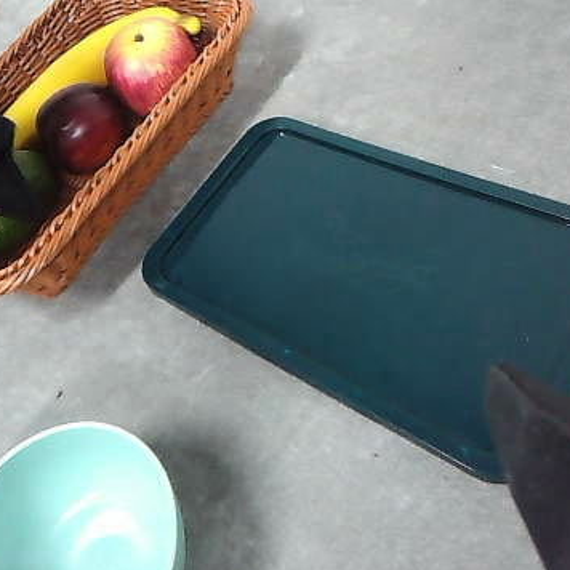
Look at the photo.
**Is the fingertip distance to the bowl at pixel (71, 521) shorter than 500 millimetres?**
yes

